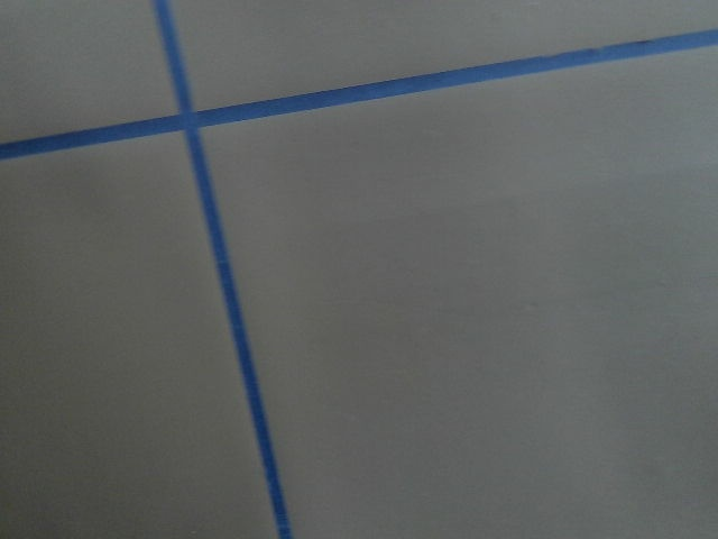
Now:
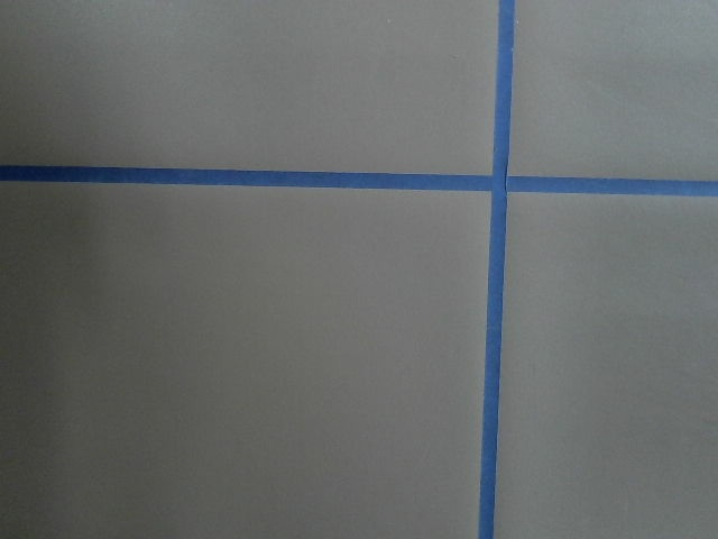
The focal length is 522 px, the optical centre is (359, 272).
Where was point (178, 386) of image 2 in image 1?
out of view
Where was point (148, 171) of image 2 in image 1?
out of view
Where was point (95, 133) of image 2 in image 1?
out of view
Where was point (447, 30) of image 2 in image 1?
out of view
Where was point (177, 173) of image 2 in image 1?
out of view
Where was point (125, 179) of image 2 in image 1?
out of view
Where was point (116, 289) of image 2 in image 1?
out of view
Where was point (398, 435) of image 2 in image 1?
[188, 368]
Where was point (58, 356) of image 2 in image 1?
out of view
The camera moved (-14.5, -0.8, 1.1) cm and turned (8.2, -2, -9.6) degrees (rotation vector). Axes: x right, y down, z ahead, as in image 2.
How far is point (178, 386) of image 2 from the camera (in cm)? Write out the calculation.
In image 1: out of view, so can't triangulate
Depth ≈ 34.0 cm
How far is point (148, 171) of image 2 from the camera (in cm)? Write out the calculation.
In image 1: out of view, so can't triangulate
Depth ≈ 33.2 cm
